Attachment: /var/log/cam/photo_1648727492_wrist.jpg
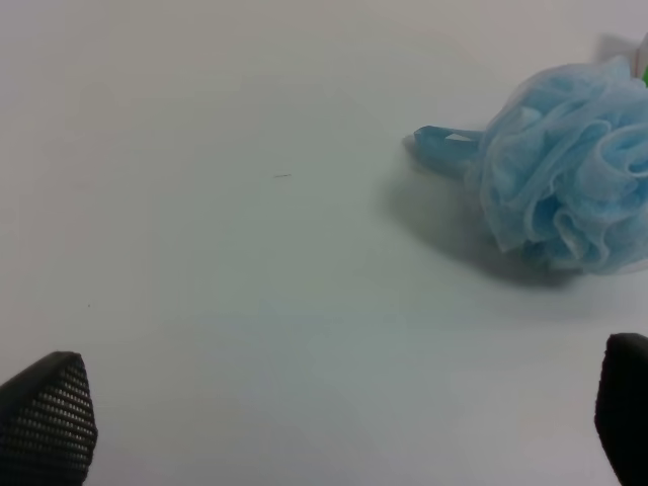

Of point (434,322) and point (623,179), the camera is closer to point (623,179).
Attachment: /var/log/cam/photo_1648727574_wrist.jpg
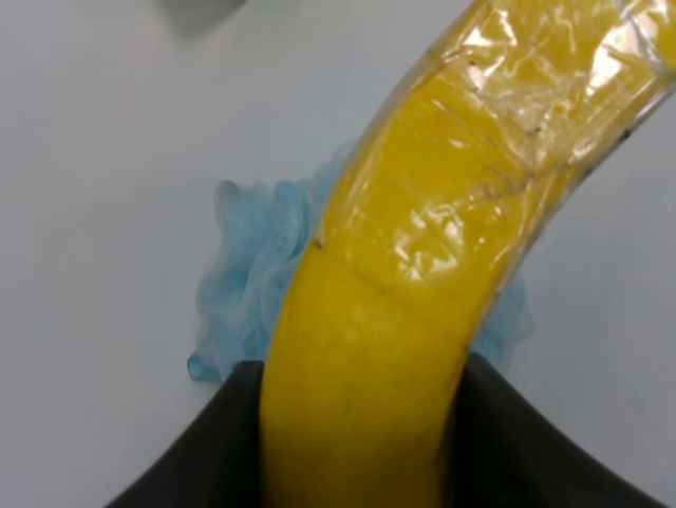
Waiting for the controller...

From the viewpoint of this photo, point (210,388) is 14 in away.
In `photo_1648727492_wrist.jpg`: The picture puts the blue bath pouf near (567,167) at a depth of 13 in.
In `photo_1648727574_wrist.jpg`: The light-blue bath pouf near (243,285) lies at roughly 9 in from the camera.
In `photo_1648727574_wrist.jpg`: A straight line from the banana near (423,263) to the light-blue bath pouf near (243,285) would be 6 in long.
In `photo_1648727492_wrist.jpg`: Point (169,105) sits 19 in from the camera.
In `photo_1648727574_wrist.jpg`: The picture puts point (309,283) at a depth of 4 in.
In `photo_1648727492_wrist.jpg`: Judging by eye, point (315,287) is 16 in from the camera.
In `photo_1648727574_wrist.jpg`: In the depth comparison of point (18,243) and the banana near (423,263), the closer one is the banana near (423,263).
